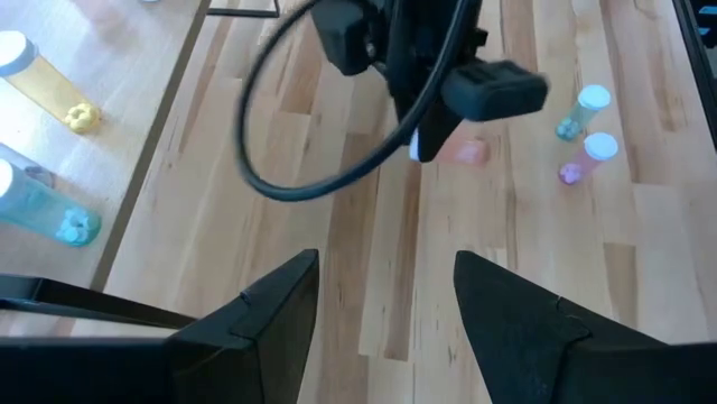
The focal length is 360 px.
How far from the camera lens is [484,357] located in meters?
0.087

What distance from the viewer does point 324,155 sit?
0.399 meters

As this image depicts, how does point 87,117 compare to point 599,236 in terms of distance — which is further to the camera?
point 599,236

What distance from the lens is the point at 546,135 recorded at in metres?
0.403

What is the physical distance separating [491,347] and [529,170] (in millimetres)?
346

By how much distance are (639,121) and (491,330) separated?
1.471 ft

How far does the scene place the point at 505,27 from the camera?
467 mm

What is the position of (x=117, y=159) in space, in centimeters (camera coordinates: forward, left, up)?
(23.3, 15.8, 2.9)

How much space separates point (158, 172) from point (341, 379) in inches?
11.39

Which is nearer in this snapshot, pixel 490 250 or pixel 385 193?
pixel 490 250

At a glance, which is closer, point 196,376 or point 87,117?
point 196,376

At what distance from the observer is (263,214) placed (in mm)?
373

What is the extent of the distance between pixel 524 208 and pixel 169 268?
0.360 m

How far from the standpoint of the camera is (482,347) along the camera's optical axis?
0.289 feet

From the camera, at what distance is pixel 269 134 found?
41.2 cm

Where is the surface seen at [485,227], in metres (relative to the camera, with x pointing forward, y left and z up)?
(0.363, -0.125, -0.022)

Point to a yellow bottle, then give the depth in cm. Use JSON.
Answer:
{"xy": [45, 84], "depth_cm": 20.7}

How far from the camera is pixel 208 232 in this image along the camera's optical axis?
14.44 inches
